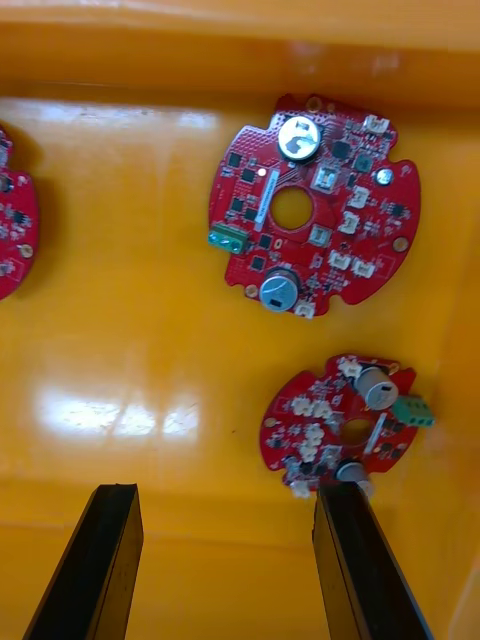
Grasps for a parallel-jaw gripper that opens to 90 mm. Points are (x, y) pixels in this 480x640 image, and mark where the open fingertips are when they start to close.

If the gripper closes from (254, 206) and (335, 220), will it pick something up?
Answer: No

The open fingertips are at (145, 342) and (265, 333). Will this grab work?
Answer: No

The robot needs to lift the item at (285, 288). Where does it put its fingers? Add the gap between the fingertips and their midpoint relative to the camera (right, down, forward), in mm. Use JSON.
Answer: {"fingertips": [[241, 276], [321, 296]], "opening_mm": 38, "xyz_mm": [23, -11, 181]}

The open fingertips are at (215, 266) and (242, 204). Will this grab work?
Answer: Yes

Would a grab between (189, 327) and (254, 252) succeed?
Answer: No

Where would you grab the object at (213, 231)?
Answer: [[223, 269], [237, 202]]

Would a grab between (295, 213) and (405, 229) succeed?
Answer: Yes

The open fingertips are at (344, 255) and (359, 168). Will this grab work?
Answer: No

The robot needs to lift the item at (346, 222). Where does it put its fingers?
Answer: [[310, 202], [394, 224]]

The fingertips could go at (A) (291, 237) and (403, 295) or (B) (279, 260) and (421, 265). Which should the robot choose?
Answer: A

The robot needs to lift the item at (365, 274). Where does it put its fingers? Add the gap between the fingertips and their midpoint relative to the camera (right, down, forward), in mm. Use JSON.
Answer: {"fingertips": [[314, 249], [383, 276]], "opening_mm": 33, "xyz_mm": [53, -21, 175]}

